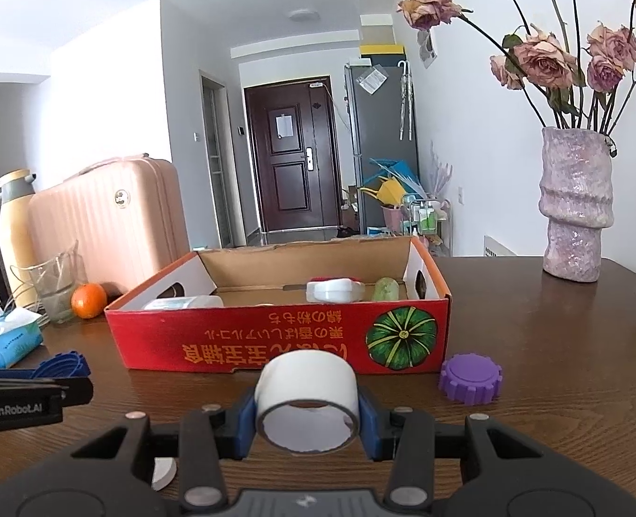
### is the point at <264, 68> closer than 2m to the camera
no

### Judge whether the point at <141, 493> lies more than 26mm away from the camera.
yes

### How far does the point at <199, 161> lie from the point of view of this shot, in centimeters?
The point at <199, 161> sits about 318.4cm away.

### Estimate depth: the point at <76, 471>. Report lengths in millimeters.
Depth: 48mm.

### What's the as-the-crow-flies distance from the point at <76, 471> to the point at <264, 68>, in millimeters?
Best guess: 5072mm.

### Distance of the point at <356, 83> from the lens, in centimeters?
I'd say 276.4cm.

